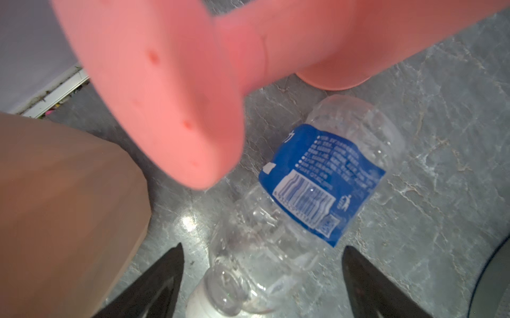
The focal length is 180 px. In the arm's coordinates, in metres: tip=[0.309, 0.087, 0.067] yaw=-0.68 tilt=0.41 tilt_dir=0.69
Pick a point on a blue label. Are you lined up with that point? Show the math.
Blue label: pixel (319, 178)
Where the gripper would land: (250, 214)
Error right in the picture ≈ 0.034 m
Error up in the picture ≈ 0.039 m
Picture right, in the arm's axes = (cos(yaw), sin(yaw)) = (cos(-0.68), sin(-0.68)) = (0.778, -0.629)
Picture up, in the arm's axes = (-sin(yaw), cos(yaw)) = (0.629, 0.778)
Move = error right * picture right + error up * picture up = 0.034 * (0.778, -0.629) + 0.039 * (0.629, 0.778) = (0.051, 0.009) m
Goal = tip + move = (0.309, 0.087) + (0.051, 0.009) = (0.360, 0.096) m
Distance to move = sqrt(0.051^2 + 0.009^2) = 0.052 m
Lined up (within 0.02 m)? 0.052 >= 0.02, so no
